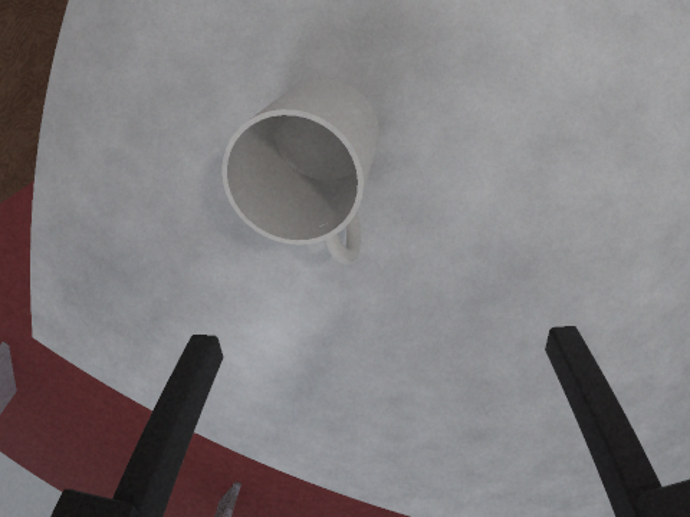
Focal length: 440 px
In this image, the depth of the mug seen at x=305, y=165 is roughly three hundred twenty-three millimetres.
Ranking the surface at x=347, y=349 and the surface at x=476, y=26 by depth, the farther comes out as the surface at x=347, y=349.
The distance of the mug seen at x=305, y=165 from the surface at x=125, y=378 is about three hundred ninety-four millimetres.
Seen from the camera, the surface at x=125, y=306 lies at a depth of four hundred forty-four millimetres.
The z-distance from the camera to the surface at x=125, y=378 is five hundred nineteen millimetres.
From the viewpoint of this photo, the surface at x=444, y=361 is four hundred fourteen millimetres away.
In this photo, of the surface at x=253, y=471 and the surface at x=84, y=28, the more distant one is the surface at x=253, y=471.
